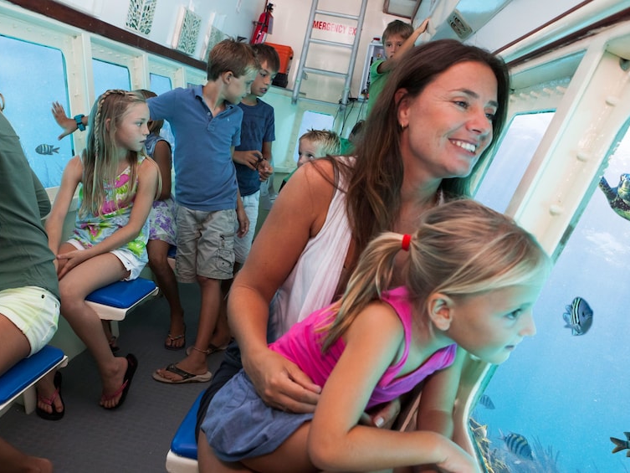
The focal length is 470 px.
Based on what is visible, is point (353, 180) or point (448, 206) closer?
point (448, 206)

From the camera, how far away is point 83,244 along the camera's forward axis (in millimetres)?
2374

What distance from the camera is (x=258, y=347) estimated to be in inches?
45.5

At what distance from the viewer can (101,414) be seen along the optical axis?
226cm

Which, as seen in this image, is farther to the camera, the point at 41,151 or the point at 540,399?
the point at 41,151

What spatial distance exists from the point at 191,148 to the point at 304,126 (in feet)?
12.4

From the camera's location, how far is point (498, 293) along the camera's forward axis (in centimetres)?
97

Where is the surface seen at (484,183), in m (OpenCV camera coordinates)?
(0.75, -0.23, 2.18)

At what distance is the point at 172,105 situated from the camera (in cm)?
273

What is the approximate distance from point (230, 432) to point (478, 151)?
0.89 metres

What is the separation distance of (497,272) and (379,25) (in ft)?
18.4

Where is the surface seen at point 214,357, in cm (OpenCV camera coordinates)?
(-65, 78, 301)

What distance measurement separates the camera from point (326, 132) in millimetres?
3606

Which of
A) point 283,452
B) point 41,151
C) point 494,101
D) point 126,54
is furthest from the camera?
point 126,54

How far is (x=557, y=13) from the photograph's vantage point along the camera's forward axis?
1492 millimetres

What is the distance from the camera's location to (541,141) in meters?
1.35

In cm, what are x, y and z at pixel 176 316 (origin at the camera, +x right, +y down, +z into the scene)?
(-90, 52, 302)

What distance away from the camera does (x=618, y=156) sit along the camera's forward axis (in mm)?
1247

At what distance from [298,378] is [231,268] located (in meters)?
1.91

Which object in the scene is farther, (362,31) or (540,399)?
(362,31)

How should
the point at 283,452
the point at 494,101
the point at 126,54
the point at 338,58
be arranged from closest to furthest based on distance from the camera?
the point at 283,452, the point at 494,101, the point at 126,54, the point at 338,58

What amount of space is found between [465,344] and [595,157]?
654 millimetres

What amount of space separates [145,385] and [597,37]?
98.1 inches
